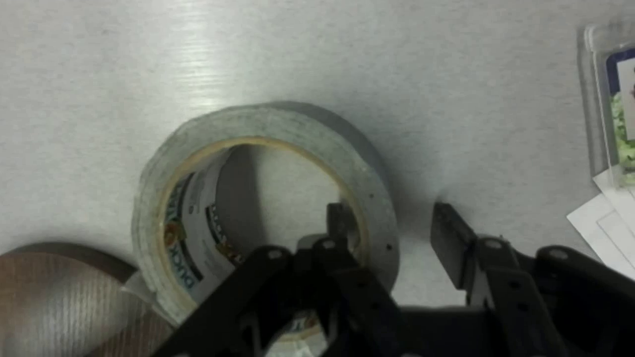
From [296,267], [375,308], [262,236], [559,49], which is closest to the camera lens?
[375,308]

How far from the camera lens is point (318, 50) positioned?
0.154 meters

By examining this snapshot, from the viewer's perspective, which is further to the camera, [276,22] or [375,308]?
[276,22]

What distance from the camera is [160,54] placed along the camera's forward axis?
6.50 inches

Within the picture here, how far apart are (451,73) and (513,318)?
0.328 feet

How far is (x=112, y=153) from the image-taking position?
18.2 centimetres

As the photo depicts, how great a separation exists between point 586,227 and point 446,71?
8.9 centimetres

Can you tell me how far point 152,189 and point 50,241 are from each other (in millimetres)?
116

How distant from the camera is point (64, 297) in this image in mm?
194

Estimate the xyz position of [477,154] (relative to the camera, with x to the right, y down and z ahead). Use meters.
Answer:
(0.068, -0.011, 0.155)

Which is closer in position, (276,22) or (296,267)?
(296,267)

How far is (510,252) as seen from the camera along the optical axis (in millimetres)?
121

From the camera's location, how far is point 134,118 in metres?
0.175

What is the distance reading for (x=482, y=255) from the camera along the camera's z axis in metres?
0.116

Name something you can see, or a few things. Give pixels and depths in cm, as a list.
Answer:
- silver tape (263, 121): 11.5 cm

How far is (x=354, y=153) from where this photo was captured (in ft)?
0.377

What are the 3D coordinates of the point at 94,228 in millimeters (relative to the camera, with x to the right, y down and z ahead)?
(-120, 26, 195)

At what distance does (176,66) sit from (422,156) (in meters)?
0.118
